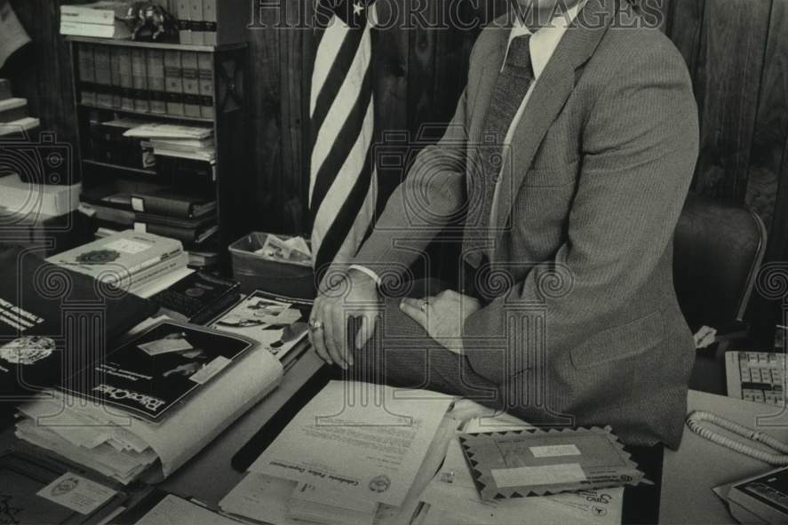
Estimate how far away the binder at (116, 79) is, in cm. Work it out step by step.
Edges: (115, 48), (116, 104)
True size ≈ 26.0 cm
Size in pixels = √((116 - 115)² + (104 - 48)²) = 56 px
Focal length ≈ 710 px
Depth = focal length × true size / size in pixels = 710 × 26.0 / 56 = 329.6 cm
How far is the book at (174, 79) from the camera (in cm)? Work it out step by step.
Edges: (172, 51), (175, 115)
True size ≈ 28.6 cm
Size in pixels = √((175 - 172)² + (115 - 51)²) = 64 px
Depth = focal length × true size / size in pixels = 710 × 28.6 / 64 = 317.3 cm
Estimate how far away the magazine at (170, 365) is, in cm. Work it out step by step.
Edges: (61, 386), (256, 343)
True size ≈ 31.1 cm
Size in pixels = √((256 - 61)² + (386 - 343)²) = 200 px
Depth = focal length × true size / size in pixels = 710 × 31.1 / 200 = 110.4 cm
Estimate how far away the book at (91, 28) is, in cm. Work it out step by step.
Edges: (59, 30), (130, 31)
True size ≈ 31.9 cm
Size in pixels = √((130 - 59)² + (31 - 30)²) = 71 px
Depth = focal length × true size / size in pixels = 710 × 31.9 / 71 = 319.0 cm
